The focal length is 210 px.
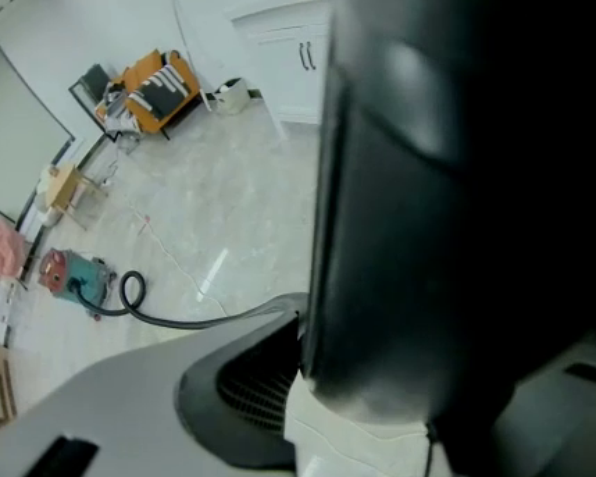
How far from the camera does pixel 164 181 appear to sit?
1543 mm

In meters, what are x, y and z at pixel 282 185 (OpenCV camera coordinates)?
(-0.085, -0.277, 1.099)

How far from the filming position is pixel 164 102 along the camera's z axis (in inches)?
62.09

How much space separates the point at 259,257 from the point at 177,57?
2065 millimetres

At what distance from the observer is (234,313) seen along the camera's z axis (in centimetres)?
91.0

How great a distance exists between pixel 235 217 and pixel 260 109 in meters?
0.991

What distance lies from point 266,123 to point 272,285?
1.144m

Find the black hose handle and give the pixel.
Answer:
(272, 306)

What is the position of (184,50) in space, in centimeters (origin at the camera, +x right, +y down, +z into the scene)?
(-112.9, -162.2, 141.7)

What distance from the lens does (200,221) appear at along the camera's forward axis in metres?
1.207

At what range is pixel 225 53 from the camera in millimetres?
1296

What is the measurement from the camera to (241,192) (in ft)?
3.890

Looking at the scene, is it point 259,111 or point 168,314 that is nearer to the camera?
point 168,314

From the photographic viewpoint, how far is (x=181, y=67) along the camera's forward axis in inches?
61.02

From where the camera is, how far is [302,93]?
85.3 cm

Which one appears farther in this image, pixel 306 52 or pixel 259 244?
pixel 259 244

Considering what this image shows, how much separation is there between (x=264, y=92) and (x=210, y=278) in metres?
0.966

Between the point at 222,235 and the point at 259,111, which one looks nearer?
the point at 222,235
